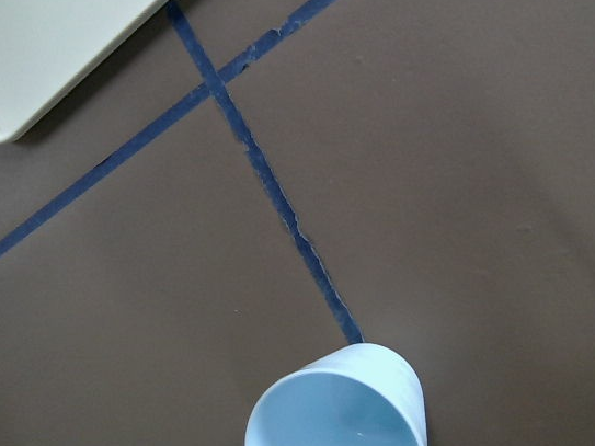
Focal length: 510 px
How much distance separates the camera from the spot at pixel (x=14, y=98) (cm)?
Answer: 35.9
closest to cam between the spot at pixel (x=116, y=136) and the spot at pixel (x=493, y=341)?
Answer: spot at pixel (x=493, y=341)
I want to know how far the spot at pixel (x=335, y=273) is from the camera. In cm, please.
Answer: 28.8
What's the depth of the spot at pixel (x=70, y=208) in this frame (cm)?
Answer: 34.9
Find the distance between the spot at pixel (x=335, y=273) and the spot at pixel (x=385, y=296). In cm, please.
Answer: 3.0
